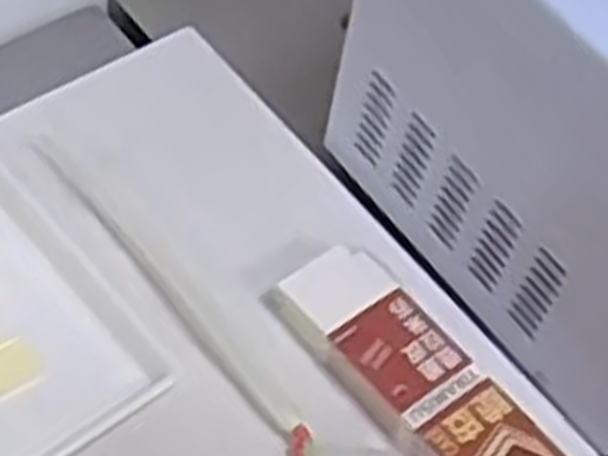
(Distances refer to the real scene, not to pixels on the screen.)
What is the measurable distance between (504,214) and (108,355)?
0.834 ft

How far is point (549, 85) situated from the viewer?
0.658 meters

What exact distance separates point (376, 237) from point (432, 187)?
0.202 ft

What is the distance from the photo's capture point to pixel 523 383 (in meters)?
0.768

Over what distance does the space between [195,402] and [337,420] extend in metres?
0.087

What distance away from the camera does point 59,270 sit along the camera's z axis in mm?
768

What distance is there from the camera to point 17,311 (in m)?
0.746

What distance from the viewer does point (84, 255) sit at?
2.534 feet

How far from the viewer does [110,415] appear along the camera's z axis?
0.711m

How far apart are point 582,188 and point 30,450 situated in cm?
35.2

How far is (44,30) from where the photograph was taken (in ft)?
3.085

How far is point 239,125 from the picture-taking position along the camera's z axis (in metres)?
0.860

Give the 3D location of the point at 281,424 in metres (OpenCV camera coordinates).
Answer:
(-0.013, 0.118, 0.717)

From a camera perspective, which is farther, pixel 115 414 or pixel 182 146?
pixel 182 146

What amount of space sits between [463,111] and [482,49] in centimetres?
4.8

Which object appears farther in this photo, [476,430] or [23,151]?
[23,151]

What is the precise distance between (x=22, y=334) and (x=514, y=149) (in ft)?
1.036

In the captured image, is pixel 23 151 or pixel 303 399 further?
pixel 23 151

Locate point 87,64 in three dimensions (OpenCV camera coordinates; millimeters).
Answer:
(-170, -127, 945)

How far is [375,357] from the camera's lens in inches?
28.60

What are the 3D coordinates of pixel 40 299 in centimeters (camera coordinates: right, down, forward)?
(-16.7, 4.5, 75.2)
